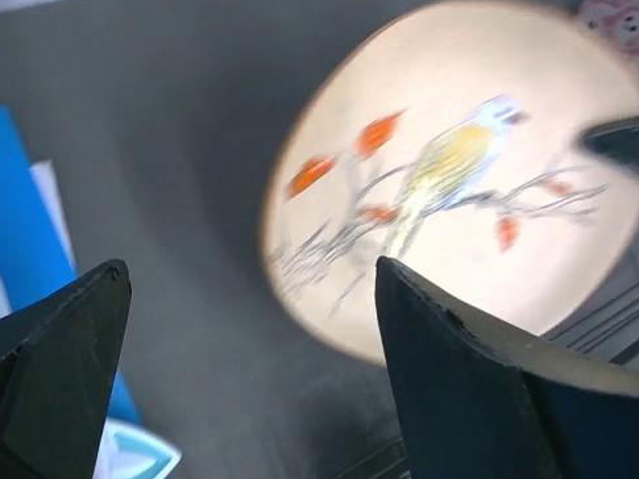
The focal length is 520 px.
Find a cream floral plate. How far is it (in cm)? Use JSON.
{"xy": [434, 157], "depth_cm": 26.2}
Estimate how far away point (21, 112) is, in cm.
30.9
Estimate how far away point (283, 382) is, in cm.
34.2
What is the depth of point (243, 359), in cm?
33.5
